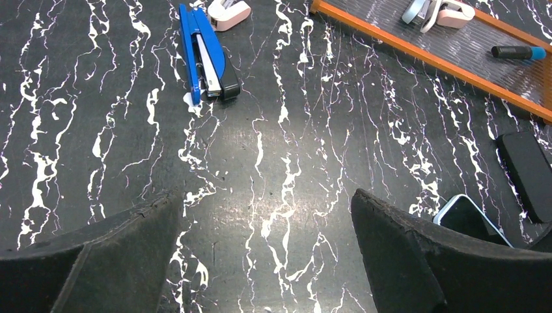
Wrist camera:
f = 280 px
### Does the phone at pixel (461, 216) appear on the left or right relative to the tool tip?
right

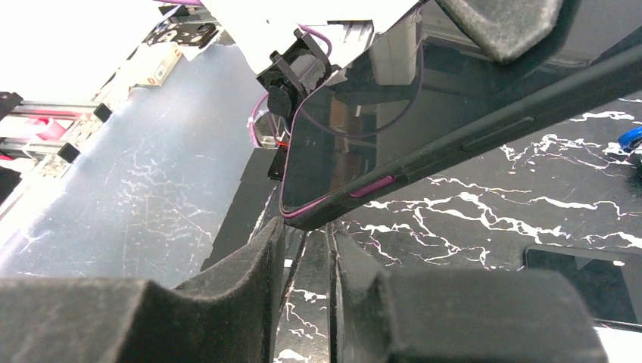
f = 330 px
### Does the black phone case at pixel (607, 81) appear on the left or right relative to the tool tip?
right

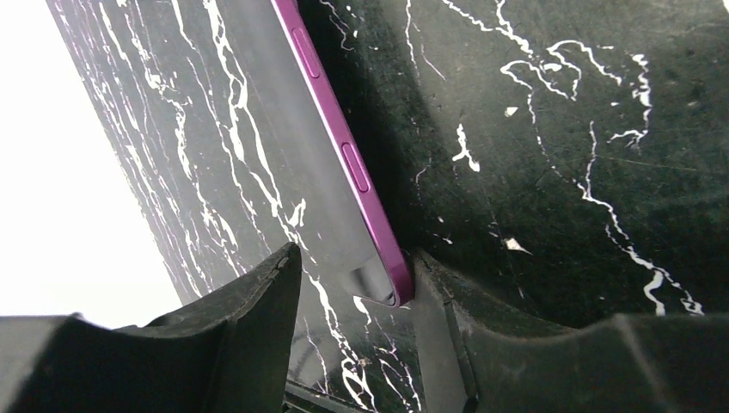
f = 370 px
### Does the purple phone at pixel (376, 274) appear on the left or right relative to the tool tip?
right

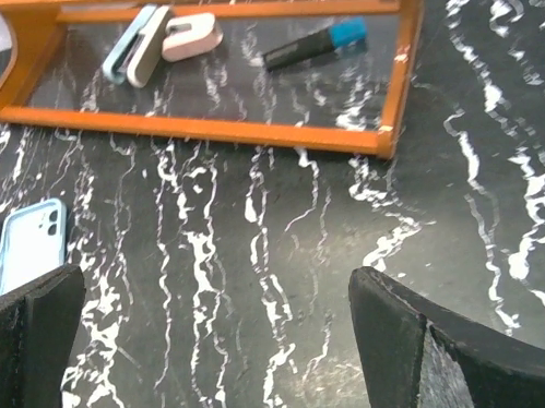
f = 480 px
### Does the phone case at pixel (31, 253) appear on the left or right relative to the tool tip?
left

